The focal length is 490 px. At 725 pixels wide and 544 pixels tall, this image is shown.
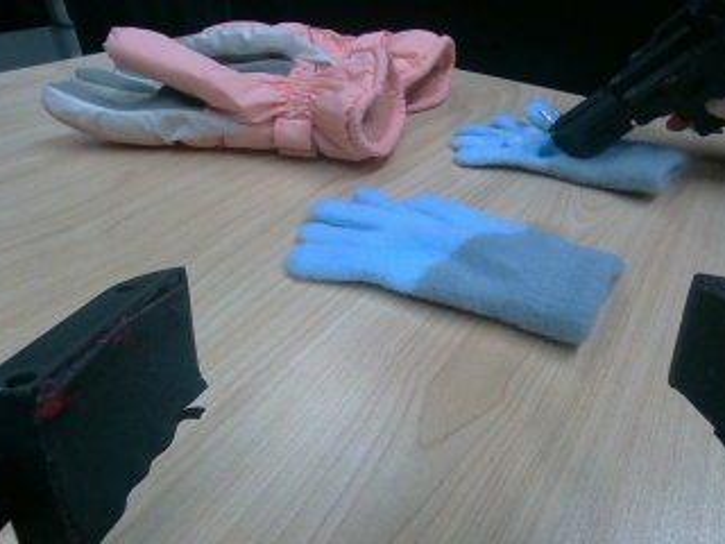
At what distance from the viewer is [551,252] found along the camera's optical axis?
0.20 m

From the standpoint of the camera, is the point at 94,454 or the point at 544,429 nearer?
the point at 94,454

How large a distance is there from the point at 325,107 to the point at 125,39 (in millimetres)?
120

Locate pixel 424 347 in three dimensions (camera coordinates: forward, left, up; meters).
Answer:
(0.175, -0.023, -0.027)

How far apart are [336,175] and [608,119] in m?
0.16

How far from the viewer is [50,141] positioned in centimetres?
31.5

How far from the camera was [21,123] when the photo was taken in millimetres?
339

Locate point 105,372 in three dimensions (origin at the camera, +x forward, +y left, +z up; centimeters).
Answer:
(6.9, 3.5, -1.4)

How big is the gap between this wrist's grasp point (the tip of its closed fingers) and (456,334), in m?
0.07

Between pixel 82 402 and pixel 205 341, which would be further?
pixel 205 341

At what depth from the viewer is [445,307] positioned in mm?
193

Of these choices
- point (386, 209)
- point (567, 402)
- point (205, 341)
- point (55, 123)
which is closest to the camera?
point (567, 402)

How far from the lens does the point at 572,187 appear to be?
0.907 feet

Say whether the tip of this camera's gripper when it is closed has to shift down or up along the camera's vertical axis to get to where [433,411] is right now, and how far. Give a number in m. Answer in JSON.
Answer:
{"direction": "down", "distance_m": 0.037}

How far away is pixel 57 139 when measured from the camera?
317mm

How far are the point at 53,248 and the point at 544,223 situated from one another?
0.23 meters

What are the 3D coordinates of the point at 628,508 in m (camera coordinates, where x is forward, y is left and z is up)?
(0.128, -0.072, -0.064)

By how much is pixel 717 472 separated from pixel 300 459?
0.12 metres

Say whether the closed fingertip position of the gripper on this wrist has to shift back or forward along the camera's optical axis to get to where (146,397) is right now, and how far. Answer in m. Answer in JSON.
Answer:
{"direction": "back", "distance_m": 0.035}

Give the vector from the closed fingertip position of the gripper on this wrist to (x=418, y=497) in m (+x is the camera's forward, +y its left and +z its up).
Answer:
(0.019, 0.001, -0.054)

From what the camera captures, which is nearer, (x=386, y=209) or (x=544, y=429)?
(x=544, y=429)

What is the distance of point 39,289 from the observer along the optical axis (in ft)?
0.66

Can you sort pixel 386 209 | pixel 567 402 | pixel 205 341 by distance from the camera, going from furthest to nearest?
pixel 386 209 > pixel 205 341 > pixel 567 402

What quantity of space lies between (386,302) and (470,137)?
0.17 m

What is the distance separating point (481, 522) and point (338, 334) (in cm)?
8.0

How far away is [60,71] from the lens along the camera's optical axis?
1.421ft

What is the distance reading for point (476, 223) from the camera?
22.4 cm
